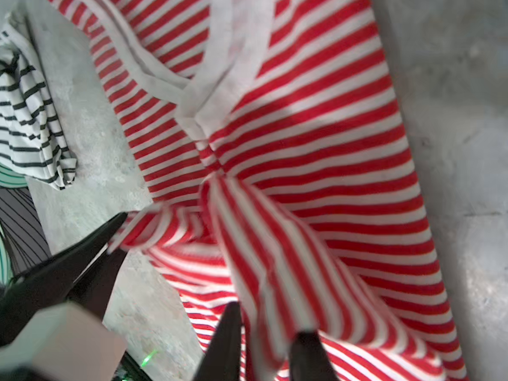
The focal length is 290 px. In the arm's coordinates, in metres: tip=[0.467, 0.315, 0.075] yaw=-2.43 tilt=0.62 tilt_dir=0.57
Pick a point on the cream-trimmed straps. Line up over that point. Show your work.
Cream-trimmed straps: pixel (230, 12)
Going straight down, the gripper lands at: (321, 236)
Offset right in the image ~ -0.051 m
Offset up in the image ~ 0.089 m
Image right, in the arm's axes = (cos(yaw), sin(yaw)) = (cos(-2.43), sin(-2.43)) = (-0.757, -0.653)
Image up, in the arm's axes = (-sin(yaw), cos(yaw)) = (0.653, -0.757)
Move = offset right * image right + offset up * image up = -0.051 * (-0.757, -0.653) + 0.089 * (0.653, -0.757) = (0.097, -0.034) m
Goal = tip + move = (0.467, 0.315) + (0.097, -0.034) = (0.564, 0.281) m
Distance to move = sqrt(0.097**2 + (-0.034)**2) = 0.103 m
Lined up before moving (within 0.02 m)? 0.103 >= 0.02, so no
